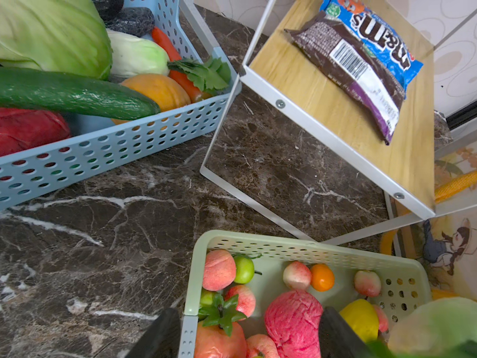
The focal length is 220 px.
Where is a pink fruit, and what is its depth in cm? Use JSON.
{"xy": [297, 274], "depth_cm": 26.7}
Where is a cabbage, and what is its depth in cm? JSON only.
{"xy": [40, 34], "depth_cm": 17.1}
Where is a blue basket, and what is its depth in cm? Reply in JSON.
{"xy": [25, 182], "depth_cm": 19.0}
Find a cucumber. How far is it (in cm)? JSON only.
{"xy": [90, 101], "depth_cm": 18.4}
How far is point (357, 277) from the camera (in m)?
0.32
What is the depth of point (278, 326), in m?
0.22
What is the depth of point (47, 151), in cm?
16.7
